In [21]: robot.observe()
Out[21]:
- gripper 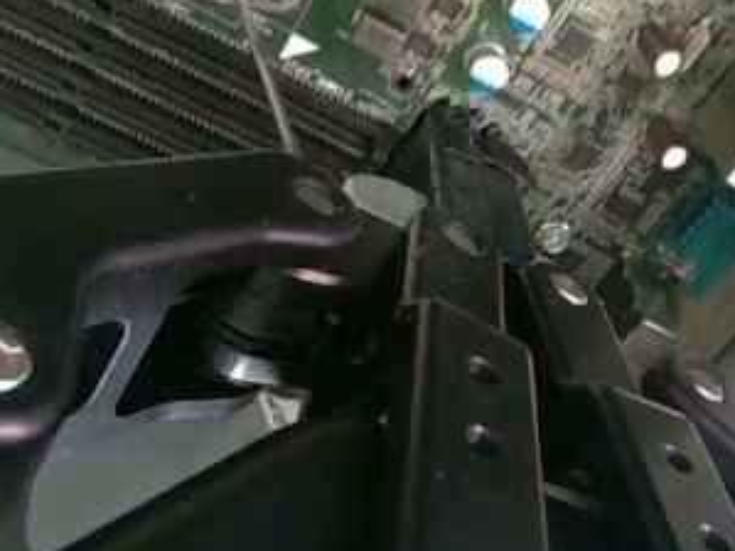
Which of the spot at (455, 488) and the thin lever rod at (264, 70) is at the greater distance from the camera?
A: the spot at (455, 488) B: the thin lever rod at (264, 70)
B: the thin lever rod at (264, 70)
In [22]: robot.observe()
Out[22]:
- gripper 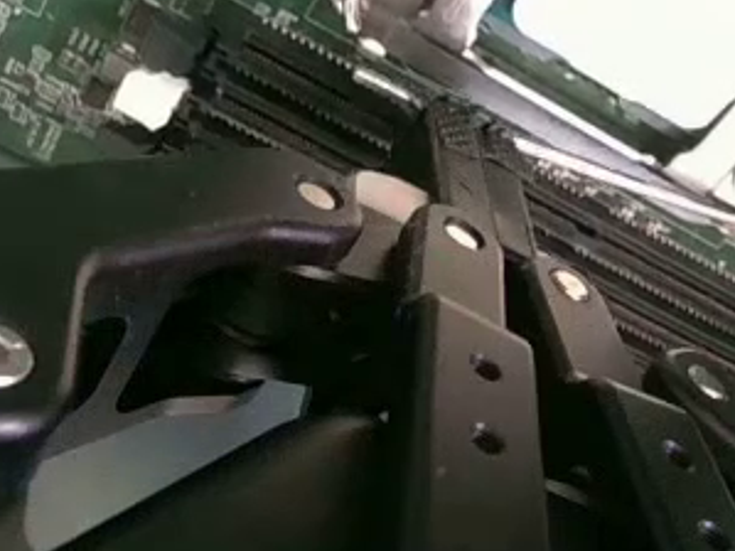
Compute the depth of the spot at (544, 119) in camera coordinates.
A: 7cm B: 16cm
B: 16cm
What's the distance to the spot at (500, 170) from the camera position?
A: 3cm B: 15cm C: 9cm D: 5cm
B: 15cm
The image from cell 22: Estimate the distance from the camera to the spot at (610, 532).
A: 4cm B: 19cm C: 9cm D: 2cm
C: 9cm
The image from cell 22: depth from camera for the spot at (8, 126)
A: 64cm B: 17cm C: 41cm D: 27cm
B: 17cm
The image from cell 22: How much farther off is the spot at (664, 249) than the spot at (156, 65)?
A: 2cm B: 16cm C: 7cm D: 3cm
D: 3cm
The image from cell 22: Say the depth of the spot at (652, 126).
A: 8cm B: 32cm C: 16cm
C: 16cm
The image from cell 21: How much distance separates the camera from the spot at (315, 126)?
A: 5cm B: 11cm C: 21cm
C: 21cm
